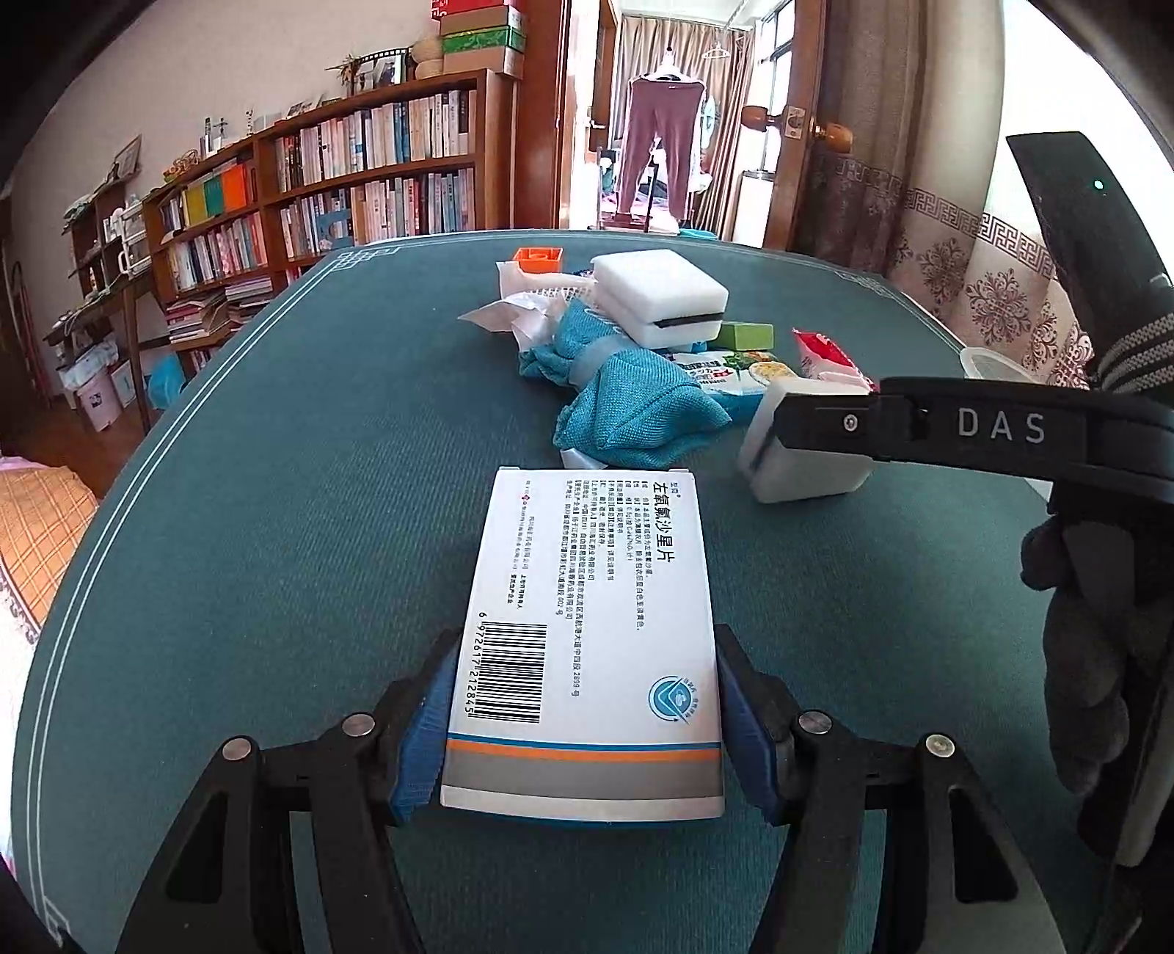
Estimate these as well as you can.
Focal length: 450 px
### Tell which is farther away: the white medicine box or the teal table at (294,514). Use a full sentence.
Checking the white medicine box against the teal table, the farther from the camera turns out to be the teal table.

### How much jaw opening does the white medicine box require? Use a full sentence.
In reality, the white medicine box is 6.3 cm wide.

